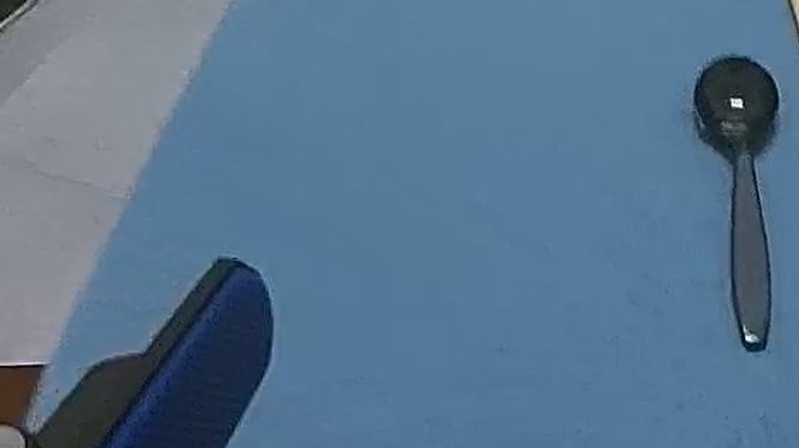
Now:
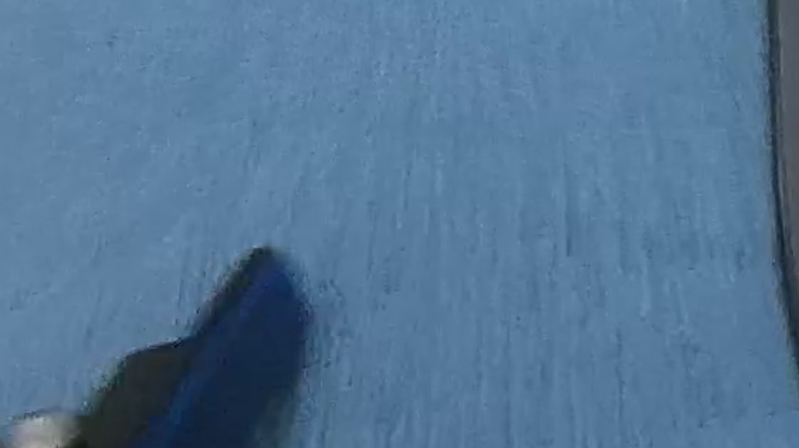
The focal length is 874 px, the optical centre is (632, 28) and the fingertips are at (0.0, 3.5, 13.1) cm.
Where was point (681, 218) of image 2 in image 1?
[675, 274]
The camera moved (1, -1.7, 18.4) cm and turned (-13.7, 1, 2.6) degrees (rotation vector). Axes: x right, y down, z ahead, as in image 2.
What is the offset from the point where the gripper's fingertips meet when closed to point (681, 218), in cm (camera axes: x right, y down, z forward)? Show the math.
Match in image 1: (675, 274)
Lens distortion: small
Corrected for the turn = (675, 274) rotated by (13.7, -1, -2.6) degrees = (664, 57)
Parallax in y = 57 - 218 = -161 px
Pixels from centre = 57 - 28 = 29 px
Depth = (focal length * move down - pixels from centre * move ahead) / parallax = (874 * (-1.7) - 29 * 18.4) / (-161) = (-1485.8 - 533.6) / (-161) = -2019.4 / (-161) = 12.5 cm
Right of the camera = (x - centre x) * depth / focal length = (681 - 632) * 12.5 / 874 = 0.7 cm
Down from the camera = (y - centre y) * depth / focal length = (218 - 28) * 12.5 / 874 = 2.7 cm
Offset = (right, down, depth) - fingertips = (0.7, 2.7, 12.5) - (0.0, 3.5, 13.1) = (0.7, -0.8, -0.6) cm
Between the fingers? yes
